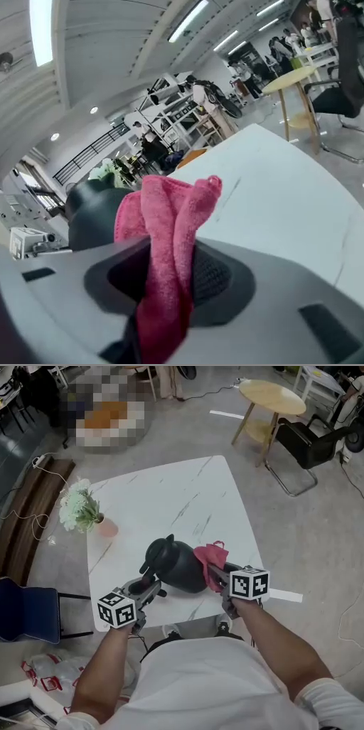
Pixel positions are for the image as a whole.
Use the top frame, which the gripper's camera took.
point (164, 221) distance to camera (m) = 0.094
depth order point (240, 124) vs point (272, 135) - farther = point (240, 124)
point (221, 197) depth value (m) = 0.290
the pink cloth at (169, 213) distance from lens (m) = 0.097
the pink cloth at (169, 213)–point (272, 135) distance (m) = 0.403
point (226, 233) camera range (m) = 0.209
estimated depth of point (230, 177) (m) = 0.322
est. distance point (240, 124) to point (226, 233) (m) = 3.279
